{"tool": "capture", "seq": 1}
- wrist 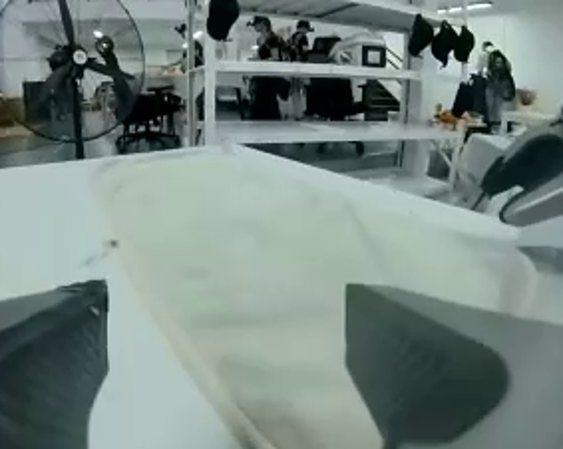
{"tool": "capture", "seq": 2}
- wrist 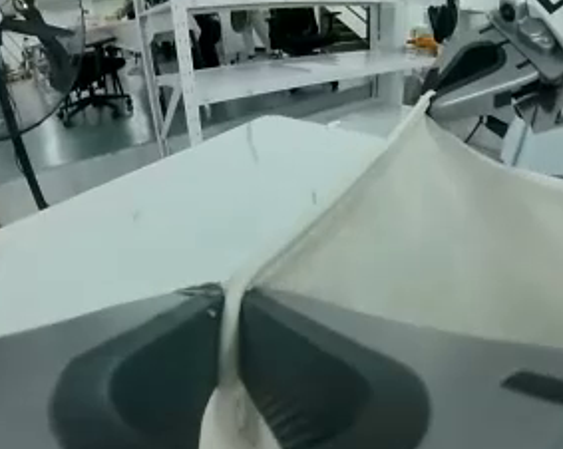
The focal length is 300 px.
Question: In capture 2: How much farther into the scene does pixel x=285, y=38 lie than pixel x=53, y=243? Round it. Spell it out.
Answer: Two hundred one centimetres.

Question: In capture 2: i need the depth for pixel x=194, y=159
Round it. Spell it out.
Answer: Thirty-seven centimetres.

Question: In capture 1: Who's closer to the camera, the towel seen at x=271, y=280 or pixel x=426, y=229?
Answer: The towel seen at x=271, y=280.

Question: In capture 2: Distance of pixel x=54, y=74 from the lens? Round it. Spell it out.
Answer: Seventy-eight centimetres.

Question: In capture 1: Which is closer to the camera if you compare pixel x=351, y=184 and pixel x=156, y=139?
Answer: Pixel x=351, y=184.

